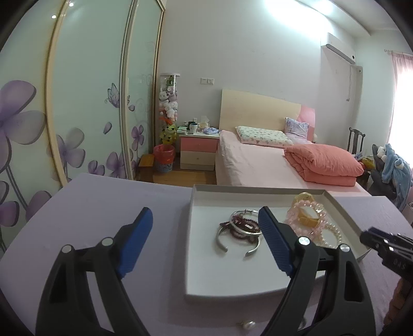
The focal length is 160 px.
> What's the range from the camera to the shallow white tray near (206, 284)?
16 cm.
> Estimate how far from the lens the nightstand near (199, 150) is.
189 cm.
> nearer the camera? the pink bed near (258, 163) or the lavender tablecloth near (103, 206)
The lavender tablecloth.
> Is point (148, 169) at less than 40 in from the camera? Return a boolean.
False
